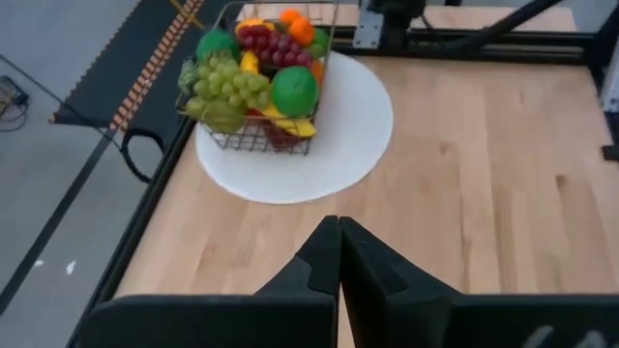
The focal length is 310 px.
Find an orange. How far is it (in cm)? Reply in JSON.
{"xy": [302, 29], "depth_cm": 52.7}
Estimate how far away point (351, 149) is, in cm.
54.2
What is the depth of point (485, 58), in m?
0.609
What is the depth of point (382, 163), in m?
0.524
